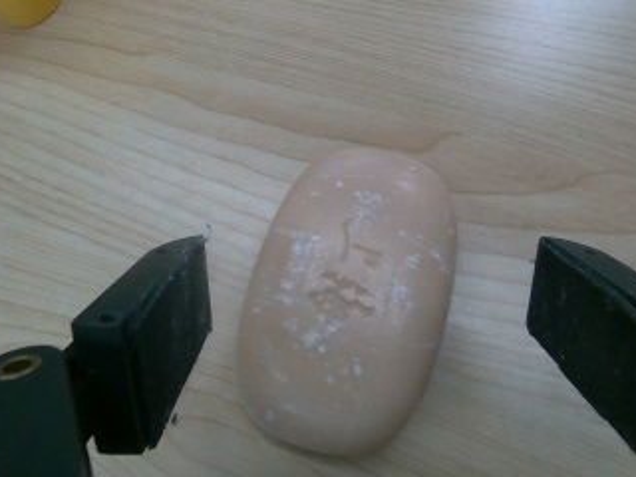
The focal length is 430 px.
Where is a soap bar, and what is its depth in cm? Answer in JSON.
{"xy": [342, 320], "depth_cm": 11.3}
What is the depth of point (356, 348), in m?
0.111
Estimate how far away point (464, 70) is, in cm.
17.4
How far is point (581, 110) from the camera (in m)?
0.164
